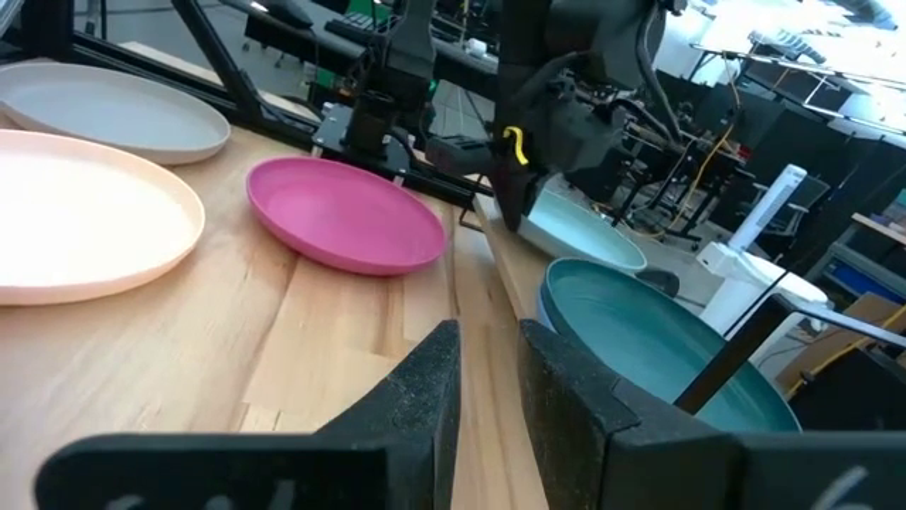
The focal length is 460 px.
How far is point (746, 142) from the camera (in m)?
3.66
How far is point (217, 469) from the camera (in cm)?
3.3
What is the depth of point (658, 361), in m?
0.39
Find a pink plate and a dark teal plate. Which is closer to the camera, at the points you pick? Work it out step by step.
Pink plate: pixel (350, 220), depth ~ 47.3 cm
Dark teal plate: pixel (643, 333), depth ~ 41.0 cm
Comparison: 41.0 < 47.3
Closer: dark teal plate
